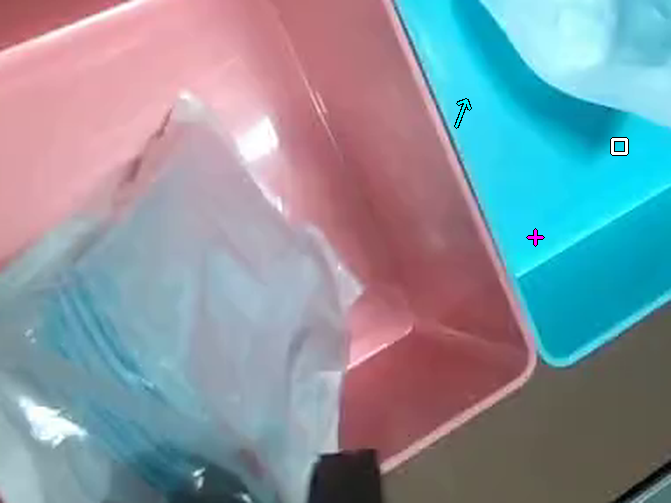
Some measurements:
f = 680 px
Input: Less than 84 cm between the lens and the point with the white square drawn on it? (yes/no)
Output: Yes
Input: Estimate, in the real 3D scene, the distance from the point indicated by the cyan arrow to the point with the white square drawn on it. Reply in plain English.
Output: About 11 cm, straight-line.
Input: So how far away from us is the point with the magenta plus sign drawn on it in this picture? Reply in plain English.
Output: Its depth is about 41 cm.
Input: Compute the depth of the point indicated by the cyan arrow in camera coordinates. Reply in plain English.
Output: Close to 39 cm.
